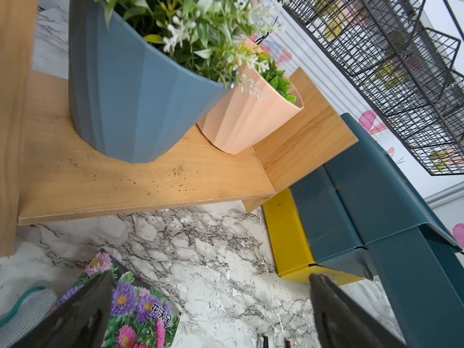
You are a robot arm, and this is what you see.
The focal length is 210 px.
### what sideways move puts the gripper in line with the flower seed packet? I need it in centimeters.
Best guess: 6.4 centimetres to the left.

### from the fingertips, is the yellow lowest drawer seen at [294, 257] under 50 centimetres away
Reply YES or NO.
YES.

### Distance from the jaw tips to the flower seed packet along the approach axis? I need it in centimeters.
The flower seed packet: 5.5 centimetres.

### Compute the up-down displacement of the flower seed packet from the gripper's pointing axis in the gripper's own frame. I need it in centimeters.
Go 12.8 centimetres down.

